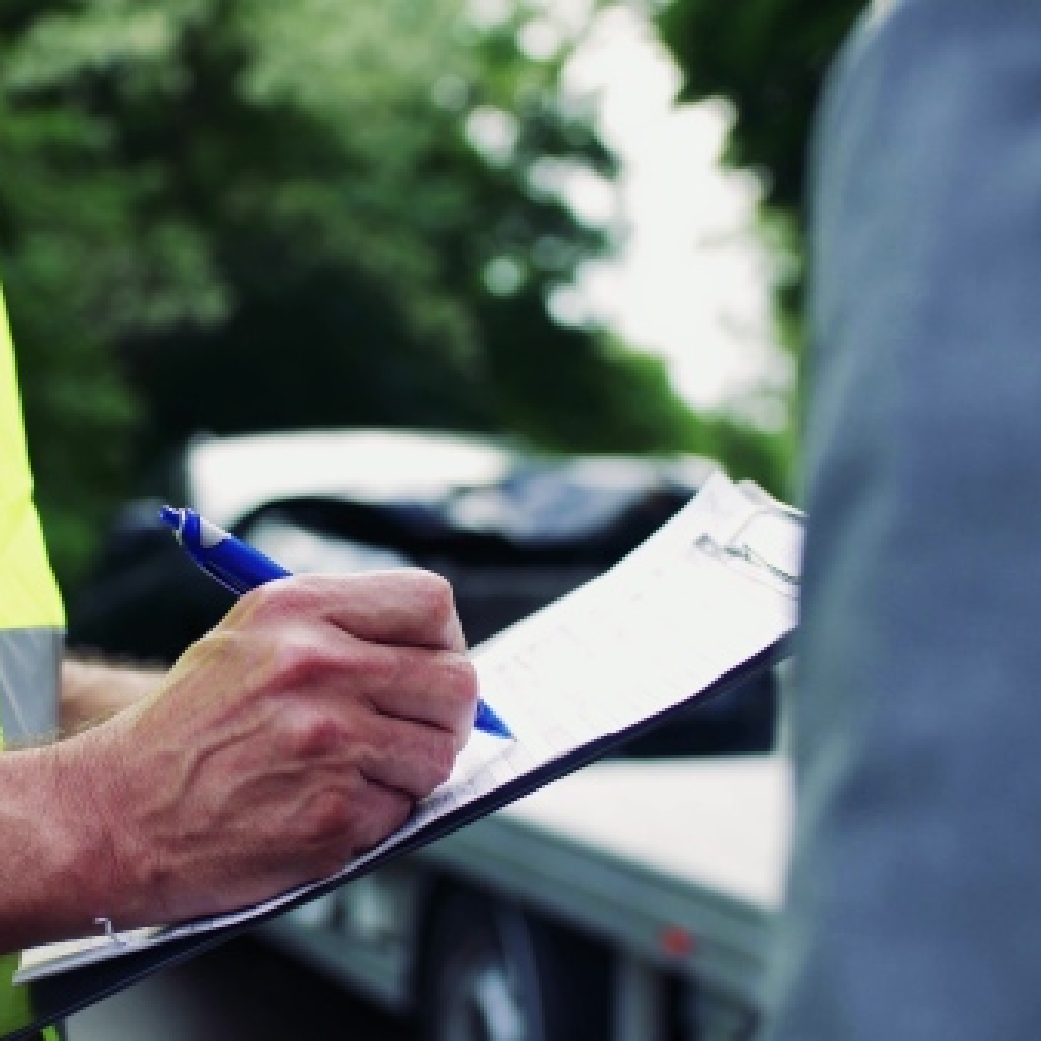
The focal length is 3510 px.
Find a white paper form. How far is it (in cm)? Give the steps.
Pixel: (583, 669)
Edges: (16, 977), (799, 528)
Apparent size = sqrt((799 - 16)**2 + (977 - 528)**2) = 903 px
True size ~ 28.9 cm
Distance from the camera = focal length * true size / apparent size = 3510 * 28.9 / 903 = 112.3 cm
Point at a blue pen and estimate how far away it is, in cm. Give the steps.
Pixel: (257, 574)
Edges: (164, 515), (512, 737)
Apparent size = sqrt((512 - 164)**2 + (737 - 515)**2) = 413 px
True size ~ 13.1 cm
Distance from the camera = focal length * true size / apparent size = 3510 * 13.1 / 413 = 111.3 cm
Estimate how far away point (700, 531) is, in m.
1.176
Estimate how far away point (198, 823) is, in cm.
104.1
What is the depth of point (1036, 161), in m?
0.734
